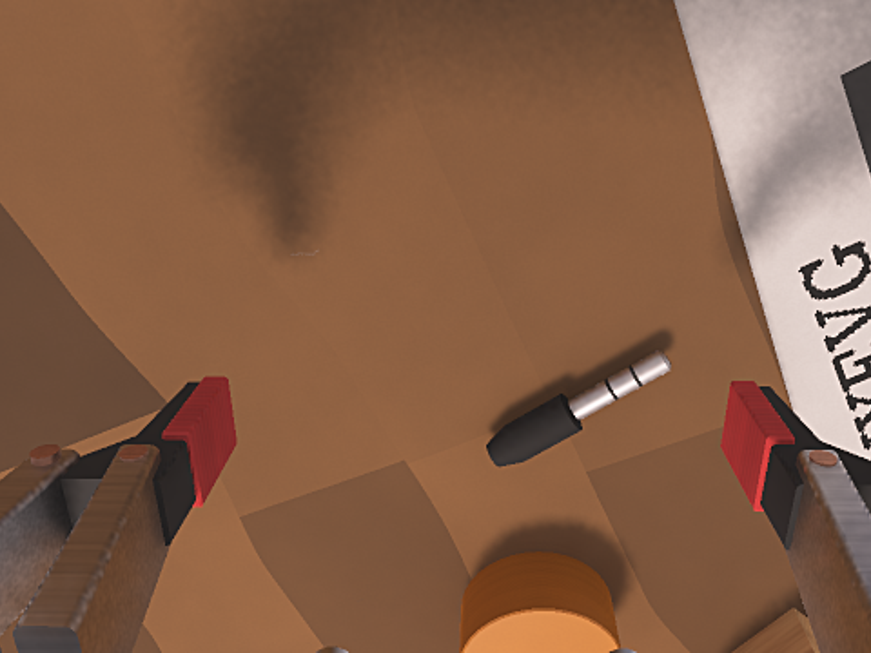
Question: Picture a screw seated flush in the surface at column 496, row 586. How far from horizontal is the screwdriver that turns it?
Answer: 0 degrees.

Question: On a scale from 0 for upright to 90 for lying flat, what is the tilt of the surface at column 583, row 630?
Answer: 89 degrees.

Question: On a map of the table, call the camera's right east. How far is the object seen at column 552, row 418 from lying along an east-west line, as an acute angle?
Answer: 36 degrees.

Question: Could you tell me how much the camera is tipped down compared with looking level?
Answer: 63 degrees.

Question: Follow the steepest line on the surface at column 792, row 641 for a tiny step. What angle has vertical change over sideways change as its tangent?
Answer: 90 degrees.

